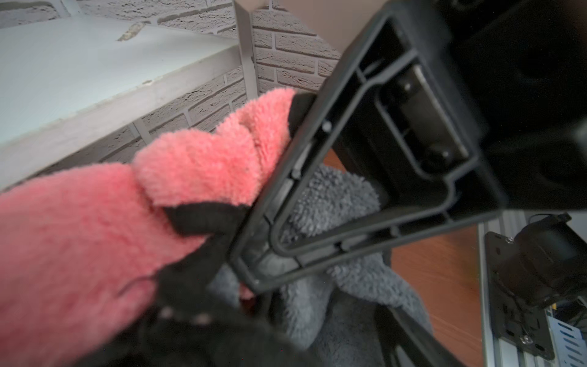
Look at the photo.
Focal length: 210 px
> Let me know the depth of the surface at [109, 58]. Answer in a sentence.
From where the picture was taken, the surface at [109, 58] is about 12.4 centimetres away.
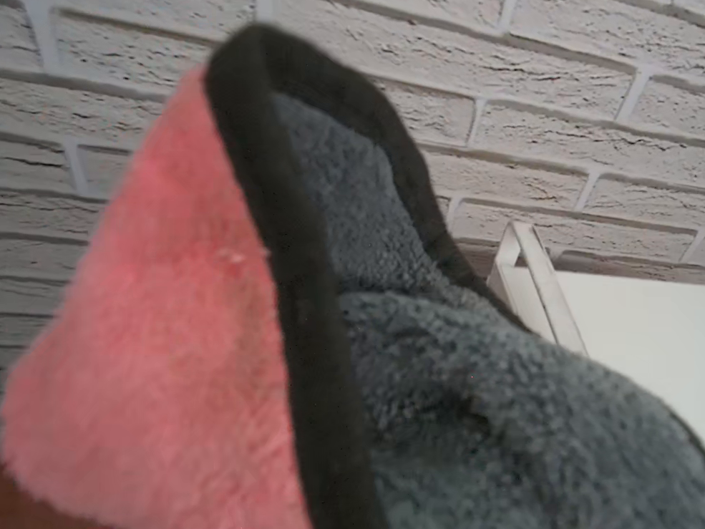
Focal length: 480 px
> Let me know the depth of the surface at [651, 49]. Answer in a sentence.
From where the picture was taken, the surface at [651, 49] is about 38.9 centimetres away.
